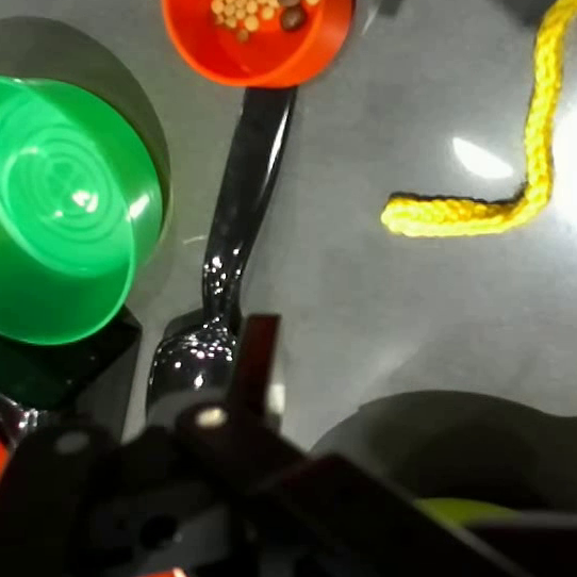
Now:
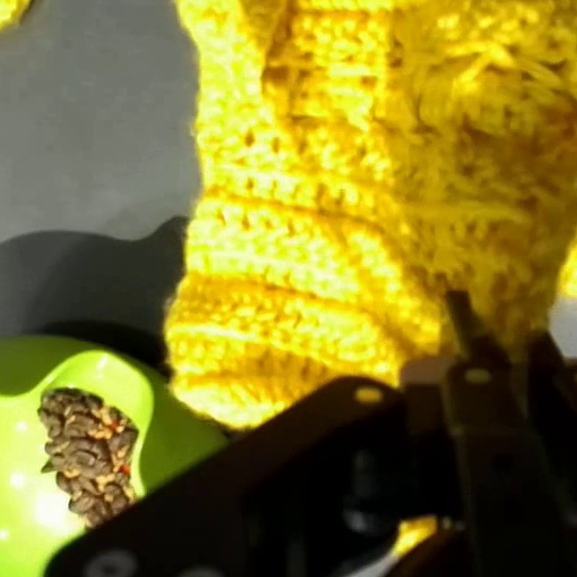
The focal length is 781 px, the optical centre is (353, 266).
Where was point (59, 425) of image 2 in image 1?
hidden
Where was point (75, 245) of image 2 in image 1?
[494, 409]
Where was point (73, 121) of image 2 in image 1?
[538, 310]
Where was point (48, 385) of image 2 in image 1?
out of view
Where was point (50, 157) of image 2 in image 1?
[499, 333]
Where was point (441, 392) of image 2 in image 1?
on the gripper
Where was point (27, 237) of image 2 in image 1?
[441, 393]
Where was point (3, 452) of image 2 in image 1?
hidden
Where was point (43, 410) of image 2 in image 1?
hidden
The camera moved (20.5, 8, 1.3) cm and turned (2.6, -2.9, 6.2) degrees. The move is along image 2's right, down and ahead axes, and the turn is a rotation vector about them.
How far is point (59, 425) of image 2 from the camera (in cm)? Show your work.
In image 1: hidden, so can't triangulate
Depth by eye ~ 35.0 cm
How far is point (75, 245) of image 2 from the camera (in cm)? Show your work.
In image 1: (494, 409)
Lens distortion: small
With the camera's turn undone = (494, 409) rotated by (-2.6, 2.9, -6.2) degrees = (554, 429)
Disparity in x = 554 - 75 = 479 px
Pixels from centre = 554 - 353 = 201 px
Depth = (focal length * move right - pixels from centre * move ahead) / disparity = (781 * 20.5 - 201 * 1.3) / 479 = (16010.5 - 261.3) / 479 = 15749.2 / 479 = 32.9 cm
